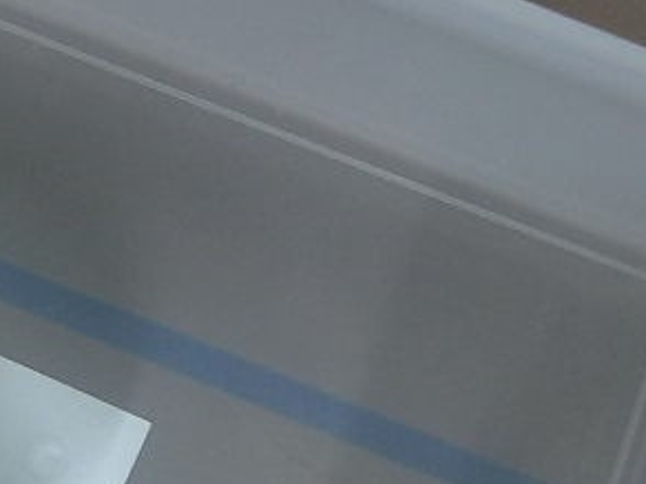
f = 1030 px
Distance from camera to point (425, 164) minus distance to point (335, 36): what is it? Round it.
2 inches.
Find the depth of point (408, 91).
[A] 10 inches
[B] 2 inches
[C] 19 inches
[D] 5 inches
A
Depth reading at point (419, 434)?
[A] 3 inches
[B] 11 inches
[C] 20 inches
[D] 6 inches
B
